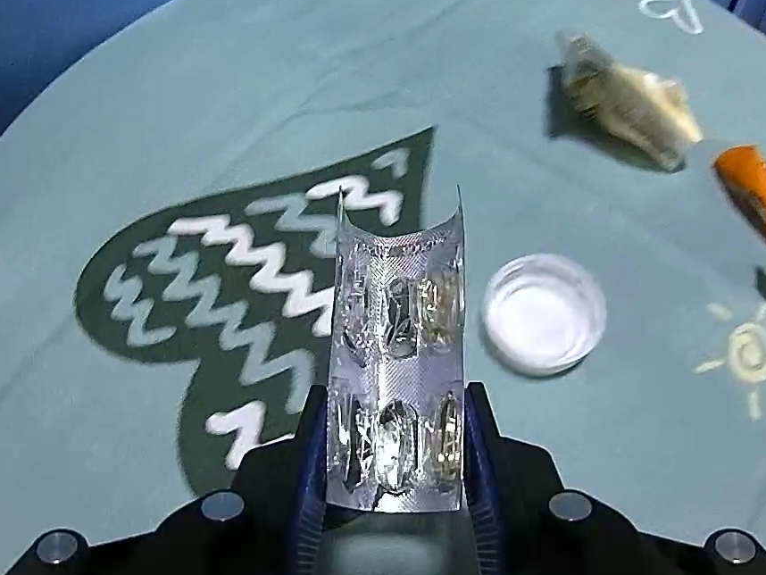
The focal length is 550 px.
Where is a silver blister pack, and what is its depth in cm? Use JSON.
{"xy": [395, 355], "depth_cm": 11.7}
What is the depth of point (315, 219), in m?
0.213
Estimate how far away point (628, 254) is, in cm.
20.1
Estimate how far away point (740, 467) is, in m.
0.157
